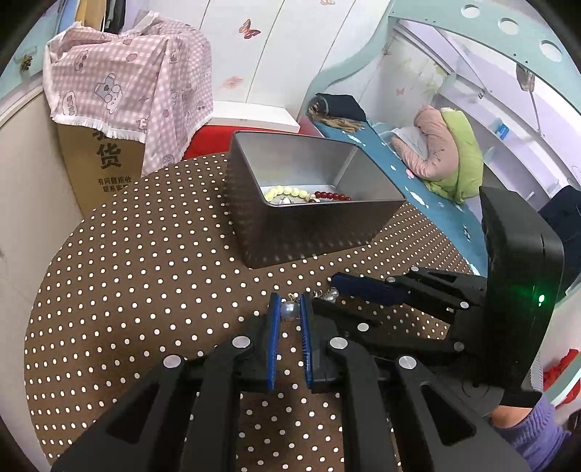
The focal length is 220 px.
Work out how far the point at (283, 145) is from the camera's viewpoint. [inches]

It's 7.8 inches away.

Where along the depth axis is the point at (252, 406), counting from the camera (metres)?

About 0.112 metres from the camera.

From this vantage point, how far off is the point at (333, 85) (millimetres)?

About 1245 millimetres from the camera.

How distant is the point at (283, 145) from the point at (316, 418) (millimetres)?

It comes to 227 millimetres.

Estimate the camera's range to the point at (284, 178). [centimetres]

Close to 23.8 centimetres.

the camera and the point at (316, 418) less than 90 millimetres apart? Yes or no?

No

